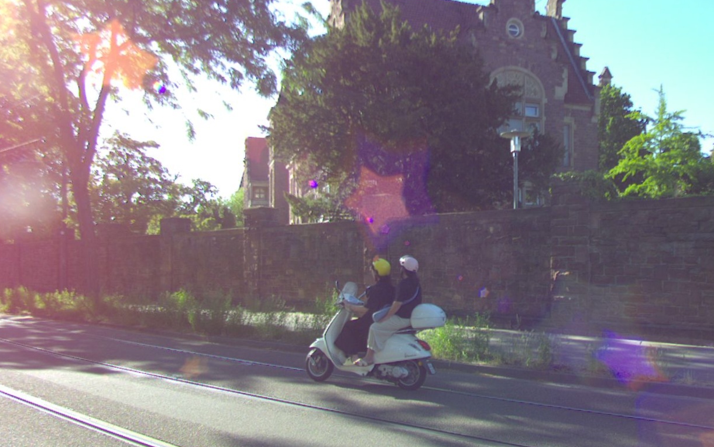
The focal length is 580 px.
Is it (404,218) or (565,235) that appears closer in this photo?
(565,235)

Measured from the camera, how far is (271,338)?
1086 centimetres

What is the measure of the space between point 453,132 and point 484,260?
698cm

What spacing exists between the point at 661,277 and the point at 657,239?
60 cm

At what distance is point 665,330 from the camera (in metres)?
8.80

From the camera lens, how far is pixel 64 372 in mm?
8964

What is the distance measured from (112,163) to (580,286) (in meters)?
41.8

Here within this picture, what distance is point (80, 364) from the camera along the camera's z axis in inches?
381

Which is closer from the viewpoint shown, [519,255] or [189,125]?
[519,255]

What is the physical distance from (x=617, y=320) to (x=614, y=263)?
947 millimetres

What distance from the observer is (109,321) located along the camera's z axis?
15117 mm

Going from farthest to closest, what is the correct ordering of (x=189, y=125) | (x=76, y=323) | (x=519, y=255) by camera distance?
(x=189, y=125) > (x=76, y=323) > (x=519, y=255)

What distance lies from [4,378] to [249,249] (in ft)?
29.1

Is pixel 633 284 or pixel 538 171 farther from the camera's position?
pixel 538 171

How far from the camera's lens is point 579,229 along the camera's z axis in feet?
32.6

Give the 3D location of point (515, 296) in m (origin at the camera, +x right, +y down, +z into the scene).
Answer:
(3.05, 1.36, 10.87)

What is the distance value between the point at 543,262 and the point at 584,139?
95.0ft

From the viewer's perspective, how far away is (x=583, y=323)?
977 centimetres

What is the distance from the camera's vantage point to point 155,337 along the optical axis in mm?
12711

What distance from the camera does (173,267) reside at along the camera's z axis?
20061 mm

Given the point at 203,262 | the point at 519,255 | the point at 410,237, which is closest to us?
the point at 519,255

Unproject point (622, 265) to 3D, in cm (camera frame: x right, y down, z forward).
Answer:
(452, 69, 947)

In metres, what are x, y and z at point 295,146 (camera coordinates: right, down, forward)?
(-1.91, -2.39, 19.29)
